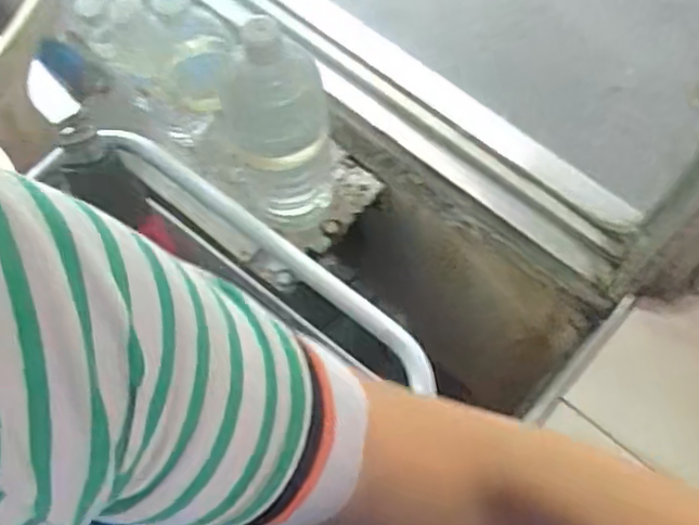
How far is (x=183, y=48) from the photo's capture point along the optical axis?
26.17 inches

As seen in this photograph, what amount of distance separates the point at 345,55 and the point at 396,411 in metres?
0.632

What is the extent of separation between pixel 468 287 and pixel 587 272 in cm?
17.5

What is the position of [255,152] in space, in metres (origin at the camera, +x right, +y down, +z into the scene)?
(-0.085, -0.099, 0.644)

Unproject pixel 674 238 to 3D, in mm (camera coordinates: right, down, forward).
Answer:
(255, -19, 551)

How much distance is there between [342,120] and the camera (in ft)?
2.704

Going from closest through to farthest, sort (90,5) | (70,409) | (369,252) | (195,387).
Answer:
(70,409), (195,387), (90,5), (369,252)

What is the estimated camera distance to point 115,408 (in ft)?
0.578

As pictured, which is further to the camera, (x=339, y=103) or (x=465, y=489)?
(x=339, y=103)

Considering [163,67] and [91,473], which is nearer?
[91,473]

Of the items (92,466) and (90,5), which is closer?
(92,466)

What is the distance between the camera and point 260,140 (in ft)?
2.055

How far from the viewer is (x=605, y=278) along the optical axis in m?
0.712

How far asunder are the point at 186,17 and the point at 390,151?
0.288m

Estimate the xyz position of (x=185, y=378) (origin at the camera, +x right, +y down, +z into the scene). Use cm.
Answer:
(-4.5, 3.2, 19.3)

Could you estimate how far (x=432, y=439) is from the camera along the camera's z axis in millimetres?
277

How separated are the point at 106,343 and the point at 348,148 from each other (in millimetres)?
680

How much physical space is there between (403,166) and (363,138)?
5.8 cm

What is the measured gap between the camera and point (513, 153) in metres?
0.836

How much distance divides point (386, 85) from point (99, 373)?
685 mm

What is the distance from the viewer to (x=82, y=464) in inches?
7.00

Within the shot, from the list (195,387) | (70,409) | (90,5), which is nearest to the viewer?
(70,409)

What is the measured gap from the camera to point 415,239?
0.878 metres
